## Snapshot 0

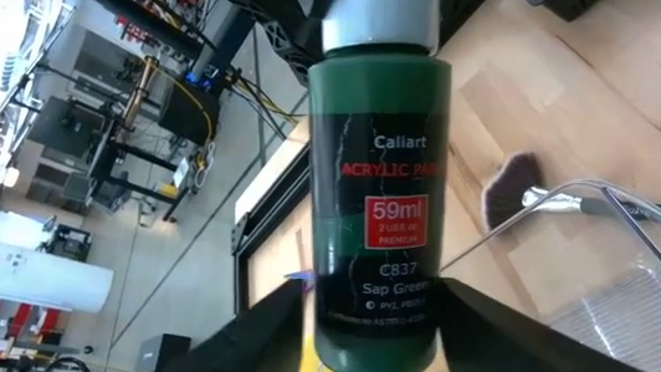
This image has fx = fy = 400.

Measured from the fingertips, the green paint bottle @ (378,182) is 4 cm away.
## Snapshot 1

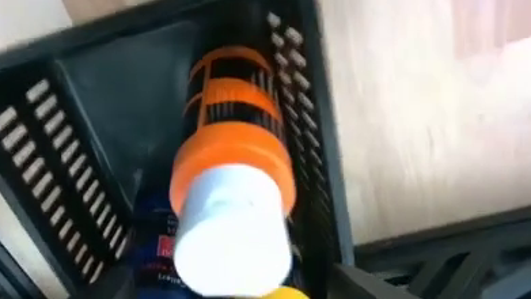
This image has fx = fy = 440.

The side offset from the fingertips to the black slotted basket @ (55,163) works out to 7 cm left.
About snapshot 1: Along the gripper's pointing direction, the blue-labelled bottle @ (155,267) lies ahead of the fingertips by 6 cm.
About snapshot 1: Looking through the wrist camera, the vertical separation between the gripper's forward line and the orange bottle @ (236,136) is 3 cm up.
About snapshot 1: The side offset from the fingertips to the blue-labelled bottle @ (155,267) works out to 3 cm left.
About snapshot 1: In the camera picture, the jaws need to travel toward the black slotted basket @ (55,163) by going up.
